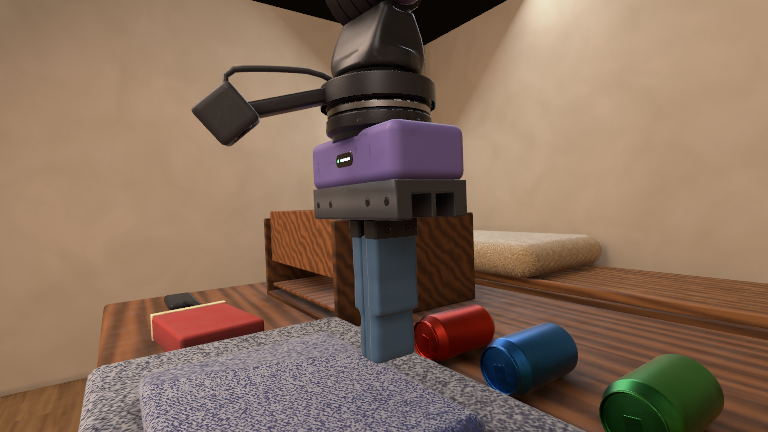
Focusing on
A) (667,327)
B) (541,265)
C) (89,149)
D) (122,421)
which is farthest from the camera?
(89,149)

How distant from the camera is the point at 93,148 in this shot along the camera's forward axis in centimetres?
226.8

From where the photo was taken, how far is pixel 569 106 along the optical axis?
254.7 centimetres

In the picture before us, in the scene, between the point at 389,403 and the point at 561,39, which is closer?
the point at 389,403

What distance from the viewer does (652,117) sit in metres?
2.161

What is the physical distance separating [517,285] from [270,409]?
6.444 ft

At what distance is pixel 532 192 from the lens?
2801 millimetres

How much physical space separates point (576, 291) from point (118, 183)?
2.585 m

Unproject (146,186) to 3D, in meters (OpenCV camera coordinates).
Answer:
(-1.460, -0.181, 2.417)

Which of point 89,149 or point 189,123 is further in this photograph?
point 189,123

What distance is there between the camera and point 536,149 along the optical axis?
2.758m

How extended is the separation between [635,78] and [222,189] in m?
2.624

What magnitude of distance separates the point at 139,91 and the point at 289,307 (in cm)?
219.2

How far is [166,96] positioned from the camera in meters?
2.477

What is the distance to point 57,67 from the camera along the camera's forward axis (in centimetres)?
217.7

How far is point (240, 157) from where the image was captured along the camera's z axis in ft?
8.969

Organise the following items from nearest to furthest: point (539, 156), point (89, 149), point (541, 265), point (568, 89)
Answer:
point (541, 265) < point (89, 149) < point (568, 89) < point (539, 156)

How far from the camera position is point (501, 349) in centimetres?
44.2

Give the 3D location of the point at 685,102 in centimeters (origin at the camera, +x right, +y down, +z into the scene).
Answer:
(156.0, -58.7, 203.4)

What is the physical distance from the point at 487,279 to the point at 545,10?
186.1cm

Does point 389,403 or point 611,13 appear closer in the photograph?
point 389,403

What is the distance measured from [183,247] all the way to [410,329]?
264.4cm

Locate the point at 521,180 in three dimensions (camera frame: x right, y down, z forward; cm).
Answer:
(100.4, -25.9, 287.1)
